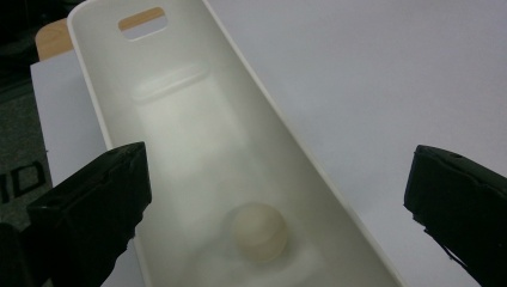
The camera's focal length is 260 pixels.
Question: How wide is the pale ball from the gripper's point of view?
Options: 2.5 cm | 4.4 cm | 7.8 cm
Answer: 4.4 cm

Question: The bin or the pale ball: which one is farther away from the camera?
Options: the pale ball | the bin
Answer: the pale ball

Question: Taking depth into account, what's the distance between the bin located at column 287, row 138 and the pale ball located at column 257, row 230?
Options: 2.5 cm | 1.3 cm | 4.9 cm | 9.4 cm
Answer: 9.4 cm

